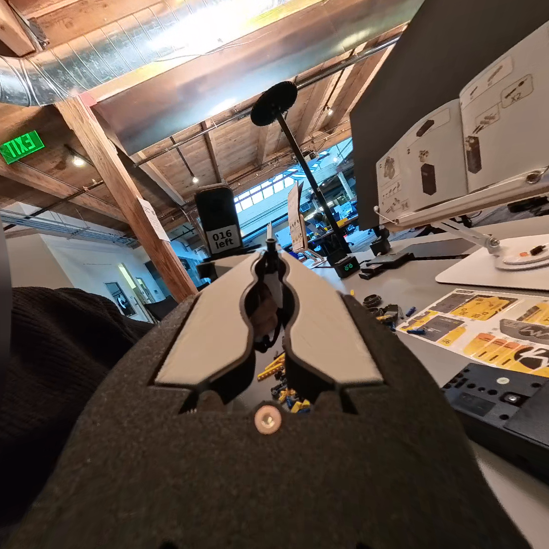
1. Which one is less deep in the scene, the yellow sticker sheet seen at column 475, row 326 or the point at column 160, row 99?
yellow sticker sheet seen at column 475, row 326
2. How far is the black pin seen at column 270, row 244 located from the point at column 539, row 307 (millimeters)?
333
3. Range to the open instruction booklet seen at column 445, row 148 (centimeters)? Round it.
31
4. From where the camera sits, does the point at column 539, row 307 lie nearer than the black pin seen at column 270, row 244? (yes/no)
No.
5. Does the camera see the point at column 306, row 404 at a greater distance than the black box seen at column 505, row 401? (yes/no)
Yes.
